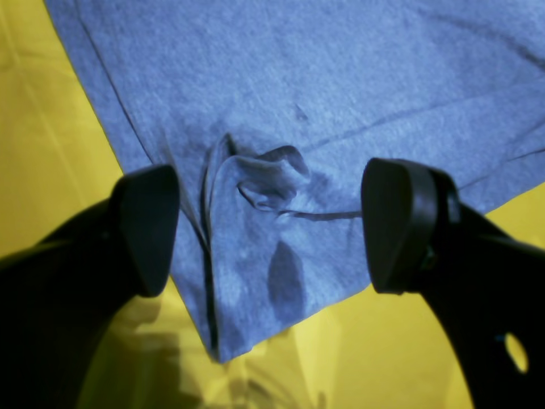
How far back from the lens is the spot at pixel <200, 150>? [inches] A rough figure will do.
Answer:
9 inches
How far back from the lens is the spot at pixel <446, 389>? [inches] A rough figure will do.
Answer:
9 inches
How far back from the lens is the spot at pixel <83, 178>? [inches] A rough figure will do.
Answer:
8 inches
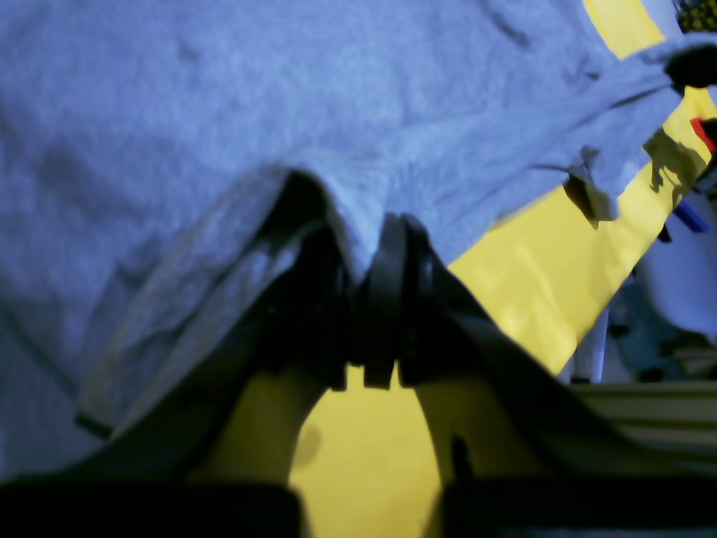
How far back from the lens is the spot at pixel <646, 181>? [inches] A rough figure will do.
Answer:
18 inches
How far back from the lens is the spot at pixel <592, 63>? [inches] A rough figure will do.
Answer:
16 inches
How far back from the lens is the spot at pixel <99, 113>? [inches] A rough figure will do.
Answer:
7 inches
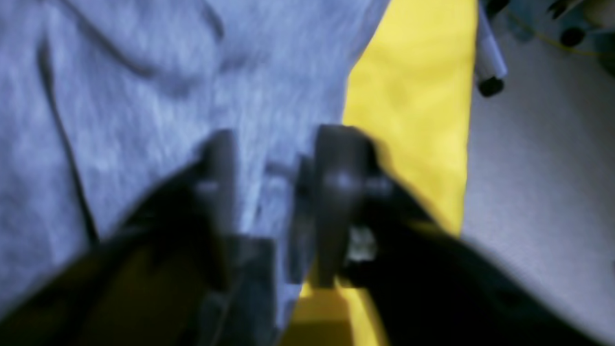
How far back from the lens is the spot at pixel <464, 133>? [inches] A rough figure will do.
Answer:
9 inches
How far back from the lens is the spot at pixel <464, 27>? [inches] A rough figure will do.
Answer:
10 inches
How far back from the lens is the spot at pixel <332, 341>? [inches] A rough figure will do.
Answer:
6 inches
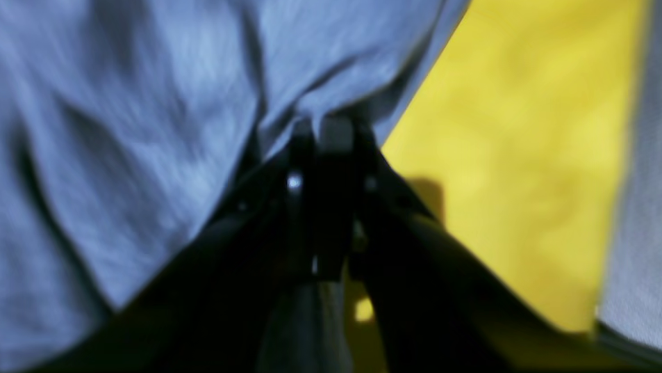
How far back from the lens is the spot at pixel <535, 44>? [inches] A rough figure will do.
Answer:
6 inches
How far back from the lens is the spot at pixel <492, 267>? [inches] A rough figure will do.
Answer:
6 inches
How far back from the lens is the spot at pixel <506, 266>? [inches] A rough figure will do.
Answer:
6 inches
